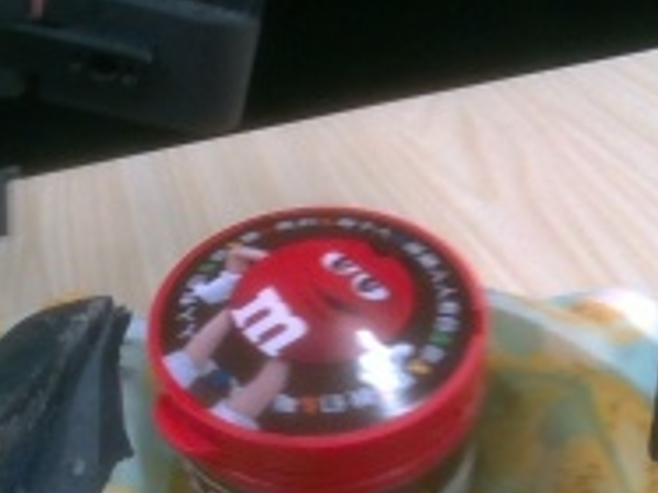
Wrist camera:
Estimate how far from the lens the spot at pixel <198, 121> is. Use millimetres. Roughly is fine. 152 mm.
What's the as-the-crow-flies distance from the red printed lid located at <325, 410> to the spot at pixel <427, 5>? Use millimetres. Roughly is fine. 1041 mm.
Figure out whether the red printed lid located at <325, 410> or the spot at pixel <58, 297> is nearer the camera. The red printed lid located at <325, 410>.
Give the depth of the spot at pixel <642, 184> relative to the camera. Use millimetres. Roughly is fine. 296 mm.
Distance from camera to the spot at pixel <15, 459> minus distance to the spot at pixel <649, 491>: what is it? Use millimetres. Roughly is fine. -81 mm.
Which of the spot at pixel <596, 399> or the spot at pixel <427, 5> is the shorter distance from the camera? The spot at pixel <596, 399>.
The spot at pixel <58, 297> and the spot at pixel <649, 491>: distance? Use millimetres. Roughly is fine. 194 mm.
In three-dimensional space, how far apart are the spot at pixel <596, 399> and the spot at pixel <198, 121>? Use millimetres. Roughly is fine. 98 mm.
